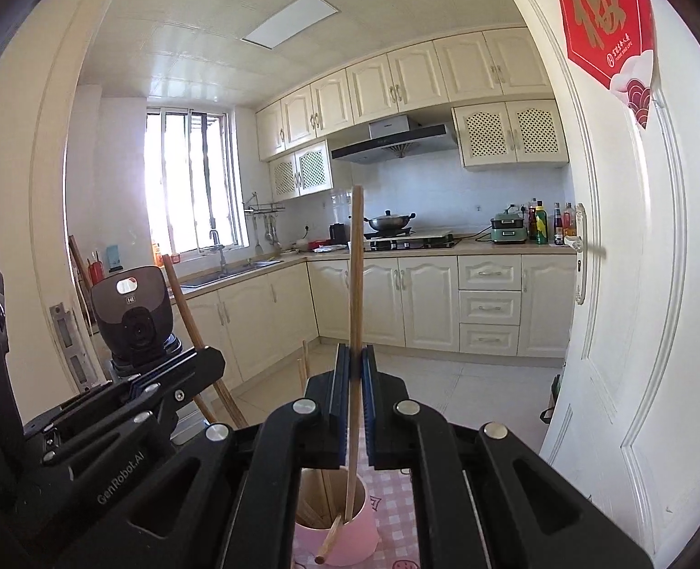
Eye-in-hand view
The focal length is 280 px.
[request] What distance separates the spot at (297, 283) from the camera? Tell me briefly.
[reply] Maybe 2.17 m.
[request] Can you measure the spot at (297, 283) to the spot at (200, 124)? Tell me briefly.
[reply] Somewhere around 1.73 m.
[request] how far is the spot at (577, 245) from the spot at (317, 247) in real life
Tell me briefly.
[reply] approx 2.29 m
[request] What's the depth to the spot at (342, 169)? Answer in a sentence.
[reply] It's 2.32 m away.
[request] I need to know which is nearer the camera, the spot at (577, 245) or the spot at (317, 247). Tell me briefly.
[reply] The spot at (577, 245), by the look of it.
[request] Which lies at a shorter distance from the camera: the spot at (200, 124) or the spot at (532, 93)? Tell me briefly.
[reply] the spot at (532, 93)
